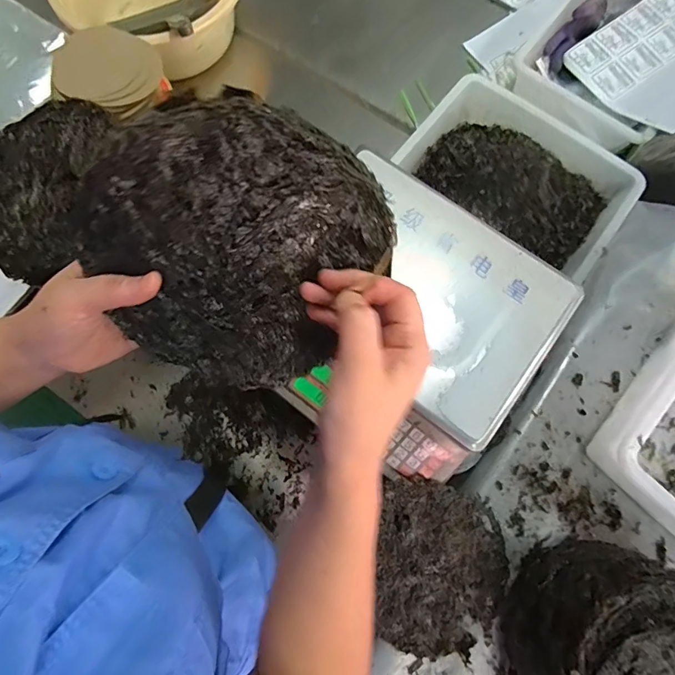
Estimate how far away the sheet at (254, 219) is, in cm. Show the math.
Endpoints: (79, 190), (335, 346)
Real size ~ 19.8 cm
Size in the image = sqrt((335 - 79)**2 + (346 - 190)**2) = 300 px
Focal length ~ 430 px
Depth = focal length * real size / size in the image = 430 * 19.8 / 300 = 28.4 cm
